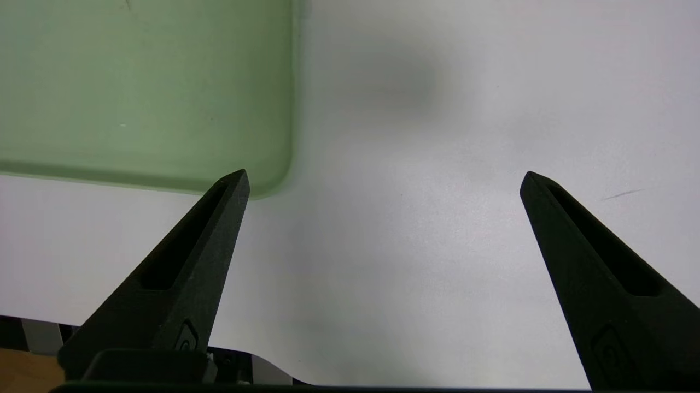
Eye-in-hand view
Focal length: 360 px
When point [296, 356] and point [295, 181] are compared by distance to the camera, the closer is point [295, 181].
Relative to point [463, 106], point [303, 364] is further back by 8.1 centimetres.
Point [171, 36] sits 21.7 centimetres from the camera.
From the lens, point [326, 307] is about 26.9 centimetres away.
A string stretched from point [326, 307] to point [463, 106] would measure 17.2 centimetres.
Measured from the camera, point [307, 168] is 23.5 centimetres away.
